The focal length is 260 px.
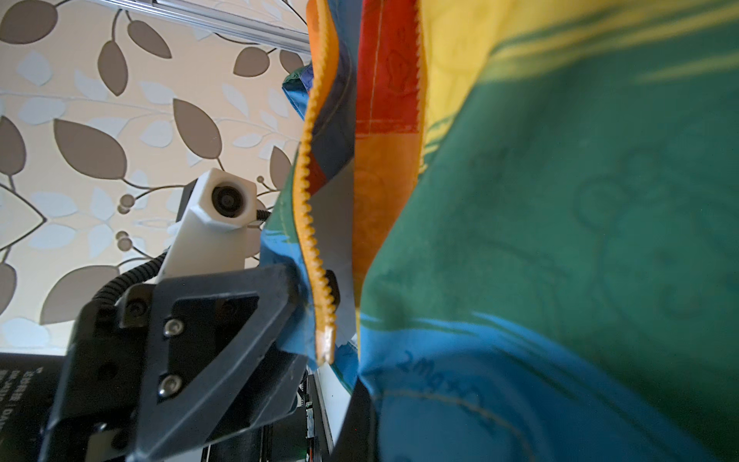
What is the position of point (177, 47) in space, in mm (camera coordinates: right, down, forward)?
(-487, -400, 623)

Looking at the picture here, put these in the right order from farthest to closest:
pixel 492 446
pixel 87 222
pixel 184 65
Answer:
pixel 184 65 → pixel 87 222 → pixel 492 446

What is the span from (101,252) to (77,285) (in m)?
0.073

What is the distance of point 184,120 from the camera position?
62.3cm

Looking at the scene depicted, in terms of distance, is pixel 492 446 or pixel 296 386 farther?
pixel 296 386

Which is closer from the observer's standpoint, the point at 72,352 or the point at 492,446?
the point at 492,446

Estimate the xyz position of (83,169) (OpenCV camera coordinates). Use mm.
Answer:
(-637, -111, 558)

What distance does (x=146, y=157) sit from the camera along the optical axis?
596 mm

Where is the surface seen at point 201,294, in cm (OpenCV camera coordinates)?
(-7.9, 2.9, 11.5)

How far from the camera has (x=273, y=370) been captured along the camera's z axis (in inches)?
4.44

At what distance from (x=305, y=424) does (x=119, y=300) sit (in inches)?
14.07

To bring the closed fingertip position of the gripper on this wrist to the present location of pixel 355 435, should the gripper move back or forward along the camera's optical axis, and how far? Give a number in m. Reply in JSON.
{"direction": "back", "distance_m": 0.039}

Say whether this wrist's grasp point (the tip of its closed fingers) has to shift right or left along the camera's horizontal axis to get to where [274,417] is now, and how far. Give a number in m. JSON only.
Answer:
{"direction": "left", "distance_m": 0.026}

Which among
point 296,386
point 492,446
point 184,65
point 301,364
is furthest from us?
point 184,65

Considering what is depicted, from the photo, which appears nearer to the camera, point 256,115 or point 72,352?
point 72,352

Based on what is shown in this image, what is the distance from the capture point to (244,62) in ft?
2.206

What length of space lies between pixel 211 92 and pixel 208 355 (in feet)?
2.373

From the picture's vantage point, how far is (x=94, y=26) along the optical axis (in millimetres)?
572

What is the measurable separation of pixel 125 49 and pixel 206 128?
0.719ft

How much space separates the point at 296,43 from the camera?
0.690m

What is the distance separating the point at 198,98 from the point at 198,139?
3.74 inches

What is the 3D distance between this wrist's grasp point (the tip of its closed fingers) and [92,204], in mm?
782

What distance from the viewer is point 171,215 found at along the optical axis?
0.608 metres

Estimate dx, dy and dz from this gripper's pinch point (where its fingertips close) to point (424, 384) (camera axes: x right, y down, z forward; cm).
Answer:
(1.2, -1.4, -3.0)

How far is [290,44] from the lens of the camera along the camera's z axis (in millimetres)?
691

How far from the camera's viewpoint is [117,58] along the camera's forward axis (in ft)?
1.916

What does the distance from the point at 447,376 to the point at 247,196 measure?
14.9 centimetres
